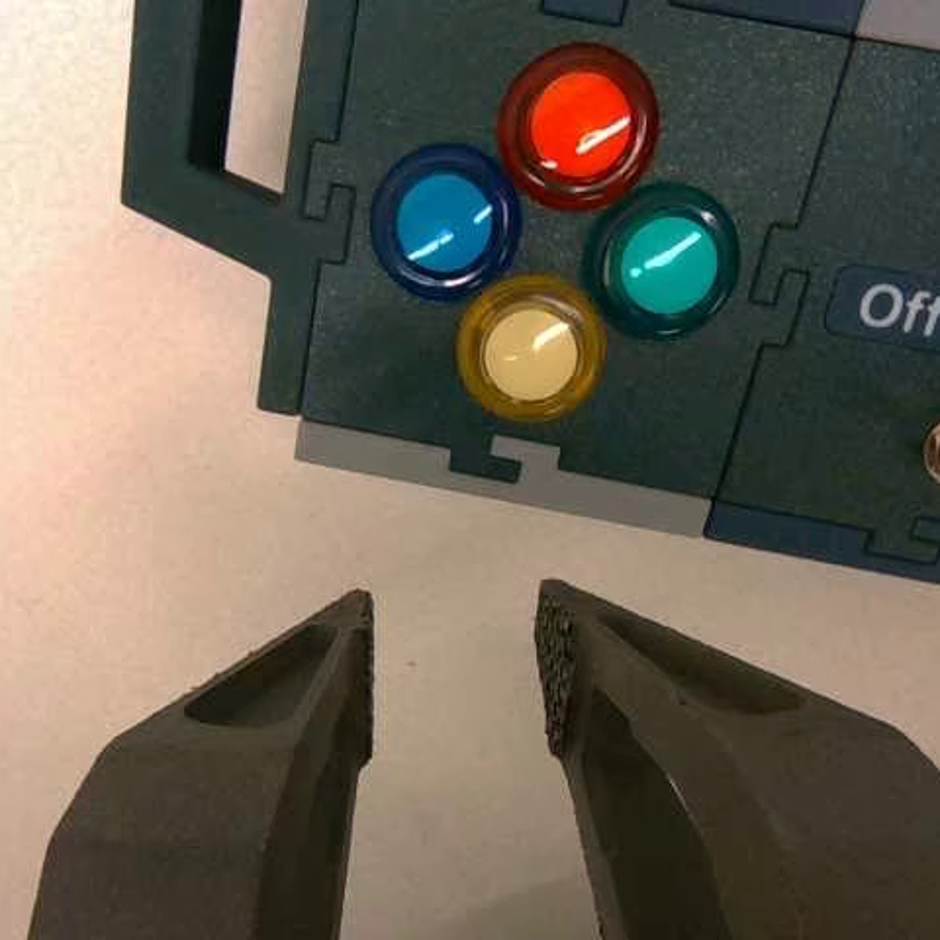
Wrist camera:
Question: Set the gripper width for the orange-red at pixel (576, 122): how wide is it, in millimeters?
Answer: 32 millimeters

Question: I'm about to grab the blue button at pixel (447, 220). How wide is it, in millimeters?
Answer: 31 millimeters

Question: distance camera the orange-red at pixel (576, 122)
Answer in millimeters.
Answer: 167 millimeters

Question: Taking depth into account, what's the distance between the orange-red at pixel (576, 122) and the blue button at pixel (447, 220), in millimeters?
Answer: 31 millimeters

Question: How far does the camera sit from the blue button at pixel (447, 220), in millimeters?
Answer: 174 millimeters

